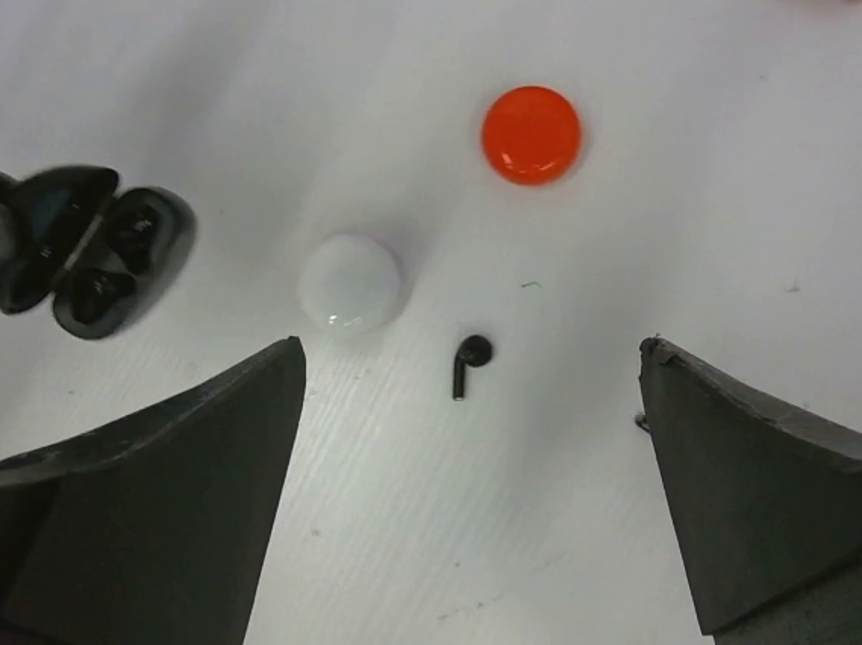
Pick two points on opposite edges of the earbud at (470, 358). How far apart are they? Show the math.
Actual size ≈ 2.7 cm
Endpoints: (453, 383), (485, 338)
Size in the image = sqrt((485 - 453)^2 + (383 - 338)^2) = 55 px
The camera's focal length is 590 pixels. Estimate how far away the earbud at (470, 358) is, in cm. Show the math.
Depth = focal length * actual size / size in the image = 590 * 2.7 / 55 = 29.0 cm
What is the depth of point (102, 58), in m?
0.329
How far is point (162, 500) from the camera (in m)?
0.081
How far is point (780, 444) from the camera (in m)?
0.083
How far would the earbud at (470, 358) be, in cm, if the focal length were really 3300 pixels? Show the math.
Depth = focal length * actual size / size in the image = 3300 * 2.7 / 55 = 162.0 cm
